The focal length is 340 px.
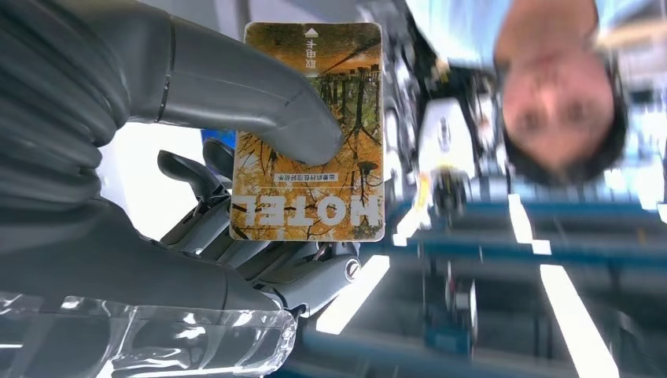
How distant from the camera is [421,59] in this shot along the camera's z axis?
1.75 m

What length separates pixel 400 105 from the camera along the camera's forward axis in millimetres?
1848

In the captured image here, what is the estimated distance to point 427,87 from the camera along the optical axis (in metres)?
1.76
